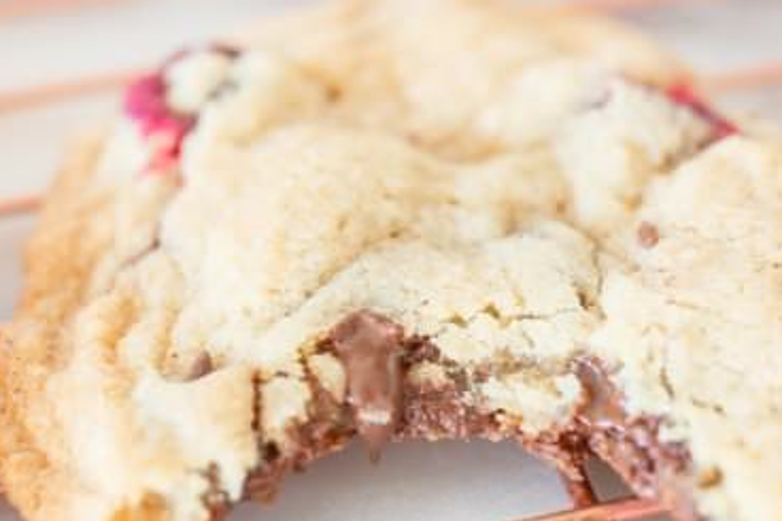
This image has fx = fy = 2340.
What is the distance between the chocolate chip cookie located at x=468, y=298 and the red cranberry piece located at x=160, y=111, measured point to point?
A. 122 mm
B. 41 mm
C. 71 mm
B
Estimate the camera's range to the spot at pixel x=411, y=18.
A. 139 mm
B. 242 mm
B
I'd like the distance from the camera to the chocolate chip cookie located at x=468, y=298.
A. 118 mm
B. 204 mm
B
